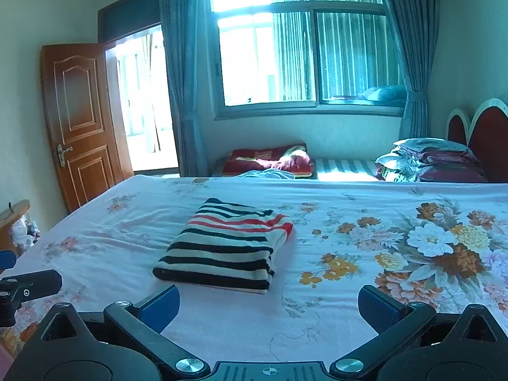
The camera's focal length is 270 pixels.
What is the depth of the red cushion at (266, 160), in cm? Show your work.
Real size: about 58.9 cm
Endpoints: (227, 160), (310, 160)
Size in pixels = 310 - 227 = 83 px
Depth = focal length * real size / size in pixels = 270 * 58.9 / 83 = 191.6 cm
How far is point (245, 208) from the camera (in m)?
0.699
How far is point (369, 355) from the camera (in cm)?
6.0
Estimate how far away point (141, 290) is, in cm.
46.4
